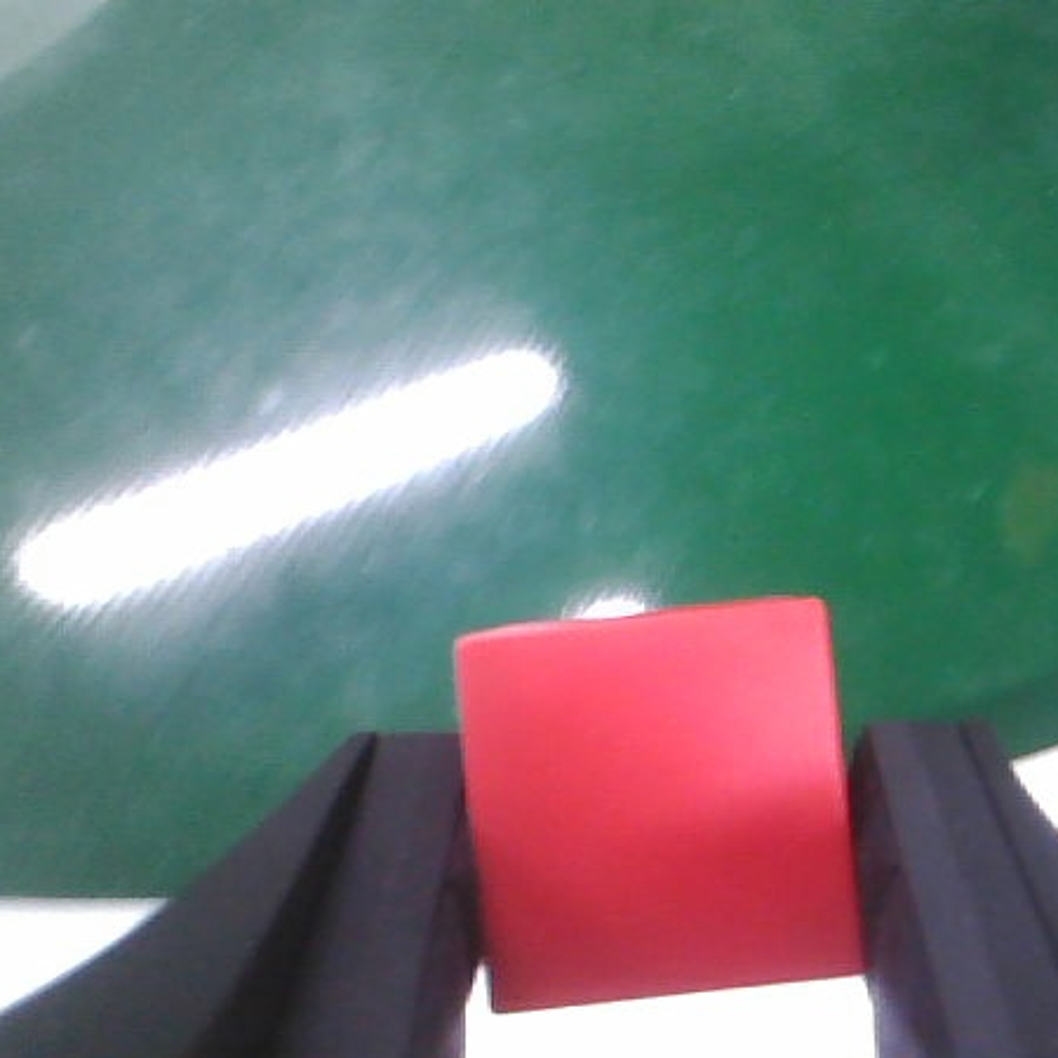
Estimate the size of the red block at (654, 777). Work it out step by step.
Real span: about 3.5 cm
Edge pixels: (638, 617), (677, 991)
Span in the image = sqrt((677 - 638)^2 + (991 - 617)^2) = 376 px
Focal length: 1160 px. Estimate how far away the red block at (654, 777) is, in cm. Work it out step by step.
Depth = focal length * real span / span in the image = 1160 * 3.5 / 376 = 10.8 cm
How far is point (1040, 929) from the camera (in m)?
0.082
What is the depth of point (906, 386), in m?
0.431
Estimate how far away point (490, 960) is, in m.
0.106
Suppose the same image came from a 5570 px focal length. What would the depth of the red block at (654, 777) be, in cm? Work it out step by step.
Depth = focal length * real span / span in the image = 5570 * 3.5 / 376 = 51.8 cm
